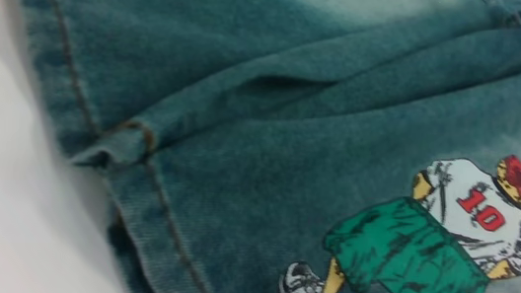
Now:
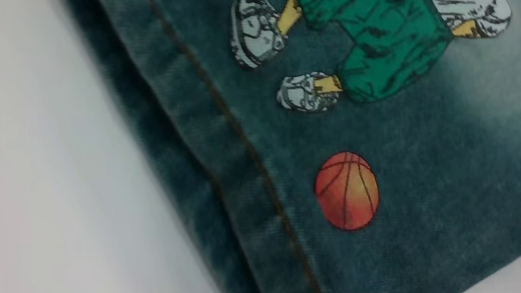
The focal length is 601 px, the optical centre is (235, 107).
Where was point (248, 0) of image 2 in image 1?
[293, 273]
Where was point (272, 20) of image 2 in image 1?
[318, 289]
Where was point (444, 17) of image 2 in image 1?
[477, 261]
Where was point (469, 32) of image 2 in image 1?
[503, 272]
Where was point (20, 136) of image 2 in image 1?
out of view
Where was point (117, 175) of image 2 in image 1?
out of view
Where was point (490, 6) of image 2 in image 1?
[518, 241]
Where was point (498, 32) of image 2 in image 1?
out of view
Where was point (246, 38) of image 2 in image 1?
out of view
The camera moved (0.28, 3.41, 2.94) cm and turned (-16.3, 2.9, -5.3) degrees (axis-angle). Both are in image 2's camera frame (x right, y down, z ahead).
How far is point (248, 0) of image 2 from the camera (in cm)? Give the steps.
Same point in image 1: (293, 273)
Lens distortion: small
Without the rotation = (293, 273) rotated by (16.3, -2.9, 5.3) degrees = (254, 101)
Parallax in y = 101 − 0 = 101 px
Pixels from centre = 101 − 107 = -6 px
Depth = (focal length × move down − pixels from centre × move ahead) / parallax = (601 × 3.41 − (-6) × 2.94) / 101 = (2049.41 − (-17.64)) / 101 = 2067.05 / 101 = 20.5 cm
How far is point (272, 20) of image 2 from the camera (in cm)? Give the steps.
Same point in image 1: (318, 289)
Lens distortion: small
Without the rotation = (318, 289) rotated by (16.3, -2.9, 5.3) degrees = (275, 118)
Parallax in y = 118 − 20 = 98 px
Pixels from centre = 118 − 107 = 11 px
Depth = (focal length × move down − pixels from centre × move ahead) / parallax = (601 × 3.41 − 11 × 2.94) / 98 = (2049.41 − 32.34) / 98 = 2017.07 / 98 = 20.6 cm
